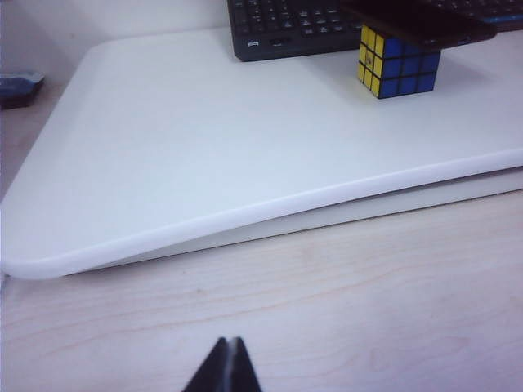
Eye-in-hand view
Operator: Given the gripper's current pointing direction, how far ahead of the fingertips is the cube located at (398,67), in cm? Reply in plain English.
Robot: Only counting the approach direction, the cube located at (398,67) is forward of the fingertip plane by 28.4 cm.
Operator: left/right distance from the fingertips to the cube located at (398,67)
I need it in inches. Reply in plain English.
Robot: Taken left-right from the claw, the cube located at (398,67) is located 4.8 in right.
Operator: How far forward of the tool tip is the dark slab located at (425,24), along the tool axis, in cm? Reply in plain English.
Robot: The approach depth from the fingertips to the dark slab located at (425,24) is about 26.3 cm.
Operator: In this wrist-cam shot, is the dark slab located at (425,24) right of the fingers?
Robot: yes
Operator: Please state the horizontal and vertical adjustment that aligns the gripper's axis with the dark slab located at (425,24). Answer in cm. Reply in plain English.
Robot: The in-plane displacement from the gripper axis to the dark slab located at (425,24) amounts to 13.2 cm right and 5.5 cm up.
